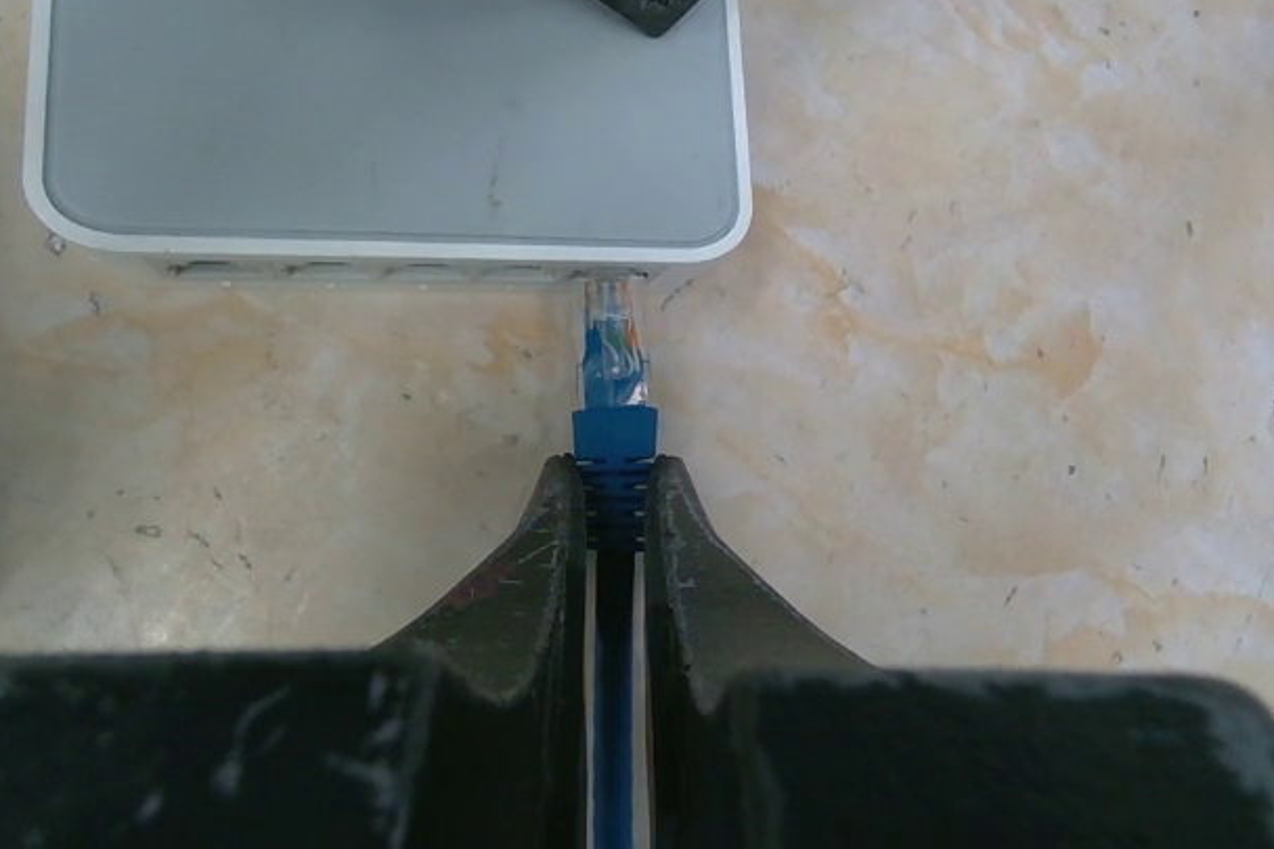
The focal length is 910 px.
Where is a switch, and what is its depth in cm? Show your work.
Location: (388, 55)
Opposite edges: (30, 49), (742, 66)
Span in pixels = √((742 - 30)² + (66 - 49)²) = 712 px
Real span ≈ 10.4 cm
Distance from the camera = focal length × real span / span in pixels = 910 × 10.4 / 712 = 13.3 cm
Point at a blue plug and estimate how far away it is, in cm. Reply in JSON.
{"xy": [612, 346], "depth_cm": 14.4}
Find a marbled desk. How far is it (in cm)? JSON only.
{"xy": [1019, 265], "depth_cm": 18.6}
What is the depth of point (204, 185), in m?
0.125
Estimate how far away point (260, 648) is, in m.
0.138
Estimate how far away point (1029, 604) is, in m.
0.174
